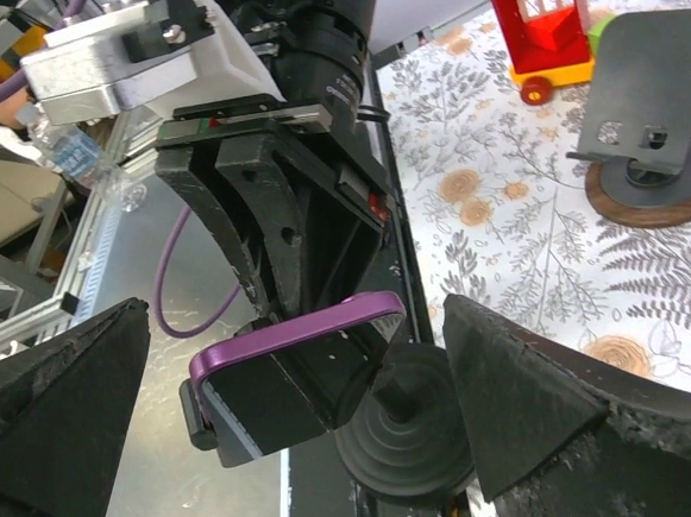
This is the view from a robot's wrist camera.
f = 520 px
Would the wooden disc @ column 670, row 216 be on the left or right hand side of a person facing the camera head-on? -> left
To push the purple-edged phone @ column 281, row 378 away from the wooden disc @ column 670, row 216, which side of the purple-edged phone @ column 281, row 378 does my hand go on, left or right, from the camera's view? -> right
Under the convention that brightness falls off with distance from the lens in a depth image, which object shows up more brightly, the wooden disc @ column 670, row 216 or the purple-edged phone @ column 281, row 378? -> the purple-edged phone
